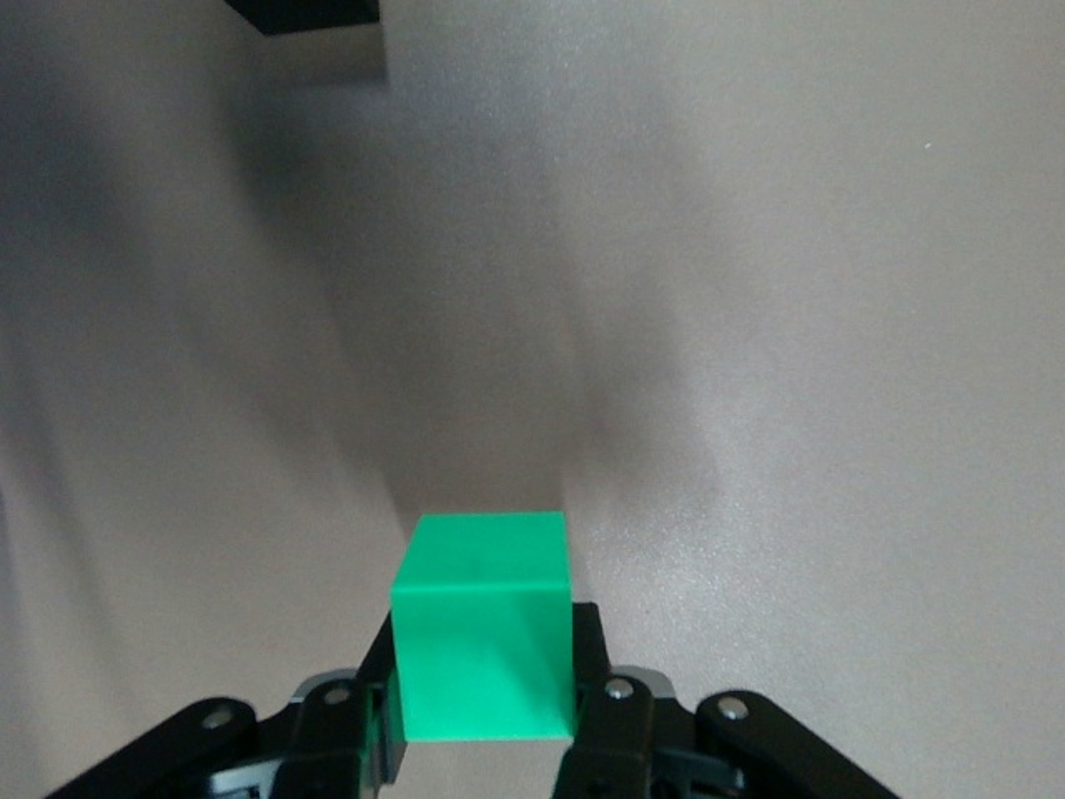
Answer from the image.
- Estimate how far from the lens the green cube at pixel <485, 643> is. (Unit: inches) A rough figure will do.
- 5 in
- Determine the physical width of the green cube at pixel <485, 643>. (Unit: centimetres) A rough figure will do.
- 3 cm
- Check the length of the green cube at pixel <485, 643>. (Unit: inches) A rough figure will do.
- 2 in
